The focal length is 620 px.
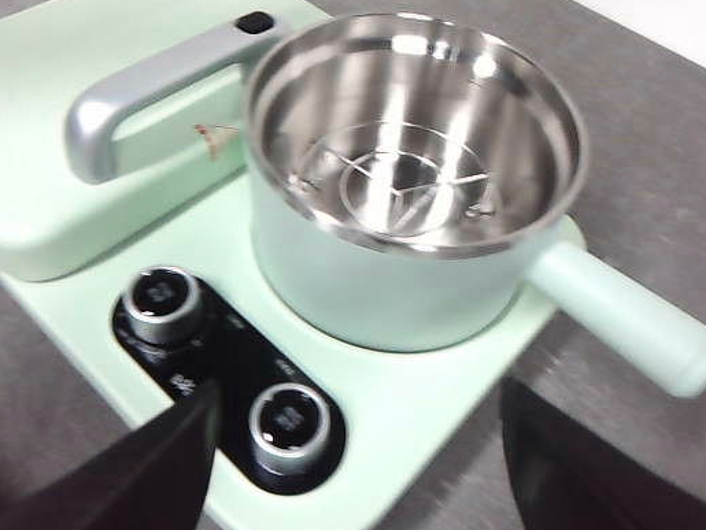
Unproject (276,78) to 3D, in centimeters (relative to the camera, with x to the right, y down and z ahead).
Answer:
(-3.7, -8.9, 29.4)

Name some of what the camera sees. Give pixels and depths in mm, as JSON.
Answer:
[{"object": "steamer", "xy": [359, 406], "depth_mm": 286}]

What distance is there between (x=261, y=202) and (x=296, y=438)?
10.6 cm

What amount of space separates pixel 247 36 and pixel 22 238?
0.150 metres

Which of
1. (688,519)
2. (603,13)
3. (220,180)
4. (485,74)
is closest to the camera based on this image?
(688,519)

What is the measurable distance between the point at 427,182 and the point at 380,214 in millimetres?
32

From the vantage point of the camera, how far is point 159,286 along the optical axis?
288 mm

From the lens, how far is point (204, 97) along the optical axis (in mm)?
331

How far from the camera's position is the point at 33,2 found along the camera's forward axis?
531 millimetres

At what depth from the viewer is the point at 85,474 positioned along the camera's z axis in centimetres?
8.7

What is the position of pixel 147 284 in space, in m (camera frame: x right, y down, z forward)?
(-0.095, 0.009, 0.289)

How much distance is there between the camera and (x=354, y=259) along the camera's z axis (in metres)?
0.251

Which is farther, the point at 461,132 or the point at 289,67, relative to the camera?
the point at 461,132

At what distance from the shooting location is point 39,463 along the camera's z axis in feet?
1.021

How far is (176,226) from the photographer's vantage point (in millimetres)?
336

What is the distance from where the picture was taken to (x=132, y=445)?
3.75 inches

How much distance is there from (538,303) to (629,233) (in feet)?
0.511

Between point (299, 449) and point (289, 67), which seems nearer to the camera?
point (299, 449)
